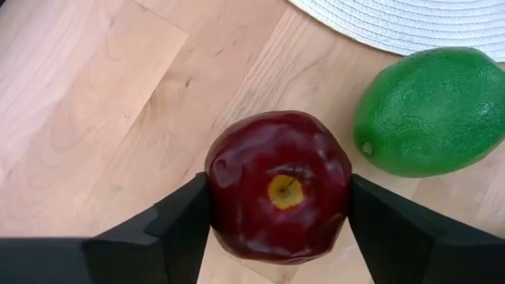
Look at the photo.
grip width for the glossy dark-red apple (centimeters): 5
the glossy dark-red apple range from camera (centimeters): 9
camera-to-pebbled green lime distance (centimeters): 12
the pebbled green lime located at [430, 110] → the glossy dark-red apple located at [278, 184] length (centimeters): 8
